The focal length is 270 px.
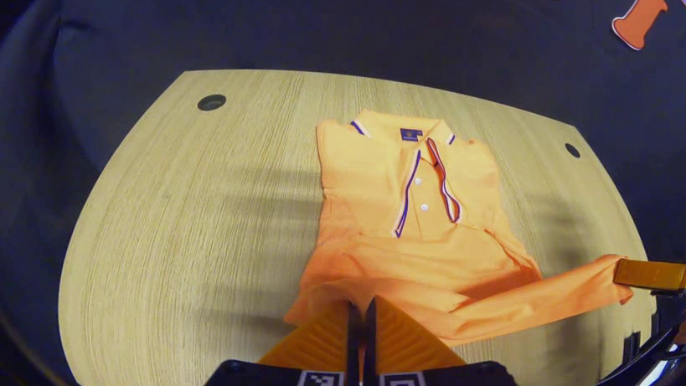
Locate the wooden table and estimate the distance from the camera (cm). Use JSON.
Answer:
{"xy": [186, 215], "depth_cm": 29.9}

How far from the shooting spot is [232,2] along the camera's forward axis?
358 mm

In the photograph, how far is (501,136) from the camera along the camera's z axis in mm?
486

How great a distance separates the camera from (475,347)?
225 millimetres

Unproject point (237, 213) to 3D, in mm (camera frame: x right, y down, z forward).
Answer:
(-131, 29, 313)

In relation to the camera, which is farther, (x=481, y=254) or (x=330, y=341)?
(x=481, y=254)

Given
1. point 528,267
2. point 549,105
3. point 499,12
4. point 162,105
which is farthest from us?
point 549,105

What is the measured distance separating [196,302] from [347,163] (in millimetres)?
282

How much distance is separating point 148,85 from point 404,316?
739 millimetres

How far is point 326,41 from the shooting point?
0.462m

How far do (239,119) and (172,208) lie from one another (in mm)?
218

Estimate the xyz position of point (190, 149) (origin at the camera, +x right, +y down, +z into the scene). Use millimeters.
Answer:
(-244, -76, 373)

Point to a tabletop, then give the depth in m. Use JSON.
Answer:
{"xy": [211, 103], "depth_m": 0.456}

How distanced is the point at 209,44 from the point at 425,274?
63.7 centimetres

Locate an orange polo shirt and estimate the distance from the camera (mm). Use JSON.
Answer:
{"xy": [412, 215], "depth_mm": 334}

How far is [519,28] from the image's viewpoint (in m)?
0.366

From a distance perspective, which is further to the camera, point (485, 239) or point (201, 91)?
point (201, 91)

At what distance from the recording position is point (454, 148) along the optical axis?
422 mm

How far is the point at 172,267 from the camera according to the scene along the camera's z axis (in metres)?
0.253

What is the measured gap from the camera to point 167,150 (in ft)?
1.205
